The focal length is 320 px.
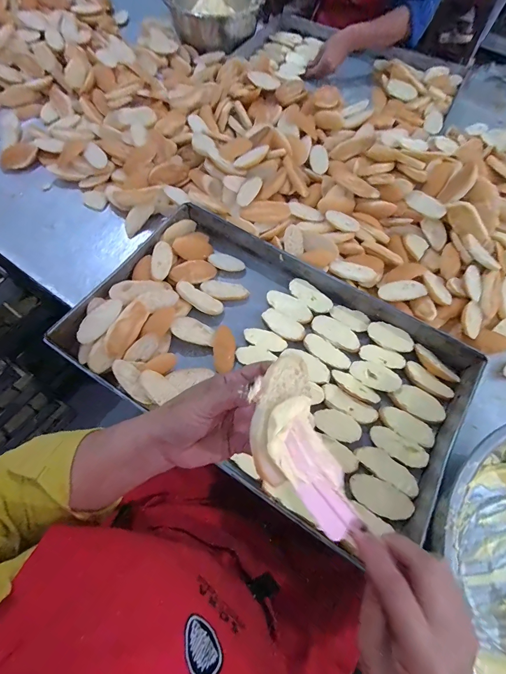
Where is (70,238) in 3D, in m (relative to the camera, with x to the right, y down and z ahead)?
(-0.382, -0.207, 0.659)

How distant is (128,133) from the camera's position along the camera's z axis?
0.722 metres

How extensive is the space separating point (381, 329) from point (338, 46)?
867mm

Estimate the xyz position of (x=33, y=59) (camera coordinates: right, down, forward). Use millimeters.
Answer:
(-587, -742, 842)

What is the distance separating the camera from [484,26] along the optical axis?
187.2 centimetres

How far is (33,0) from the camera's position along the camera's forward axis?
3.397ft

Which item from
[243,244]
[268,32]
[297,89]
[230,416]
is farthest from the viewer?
[268,32]

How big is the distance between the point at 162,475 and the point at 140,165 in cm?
64.6

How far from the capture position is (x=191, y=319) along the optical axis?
1.797ft

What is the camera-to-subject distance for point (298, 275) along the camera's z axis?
591 millimetres

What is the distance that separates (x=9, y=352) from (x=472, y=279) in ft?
3.117

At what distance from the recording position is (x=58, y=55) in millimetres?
866

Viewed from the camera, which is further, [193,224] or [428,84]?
[428,84]

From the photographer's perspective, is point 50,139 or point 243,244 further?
point 50,139

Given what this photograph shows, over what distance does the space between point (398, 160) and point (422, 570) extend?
72.1 cm

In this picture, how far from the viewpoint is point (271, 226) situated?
2.154 ft

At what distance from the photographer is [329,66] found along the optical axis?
91.1cm

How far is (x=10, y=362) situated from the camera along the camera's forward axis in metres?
0.678

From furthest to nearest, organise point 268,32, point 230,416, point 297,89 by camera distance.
1. point 268,32
2. point 297,89
3. point 230,416

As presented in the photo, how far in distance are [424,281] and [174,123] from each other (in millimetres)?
680

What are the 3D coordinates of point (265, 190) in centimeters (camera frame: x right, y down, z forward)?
(2.5, -30.5, 65.5)

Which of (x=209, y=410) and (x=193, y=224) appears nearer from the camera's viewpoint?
(x=209, y=410)

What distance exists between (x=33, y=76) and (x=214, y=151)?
2.038ft
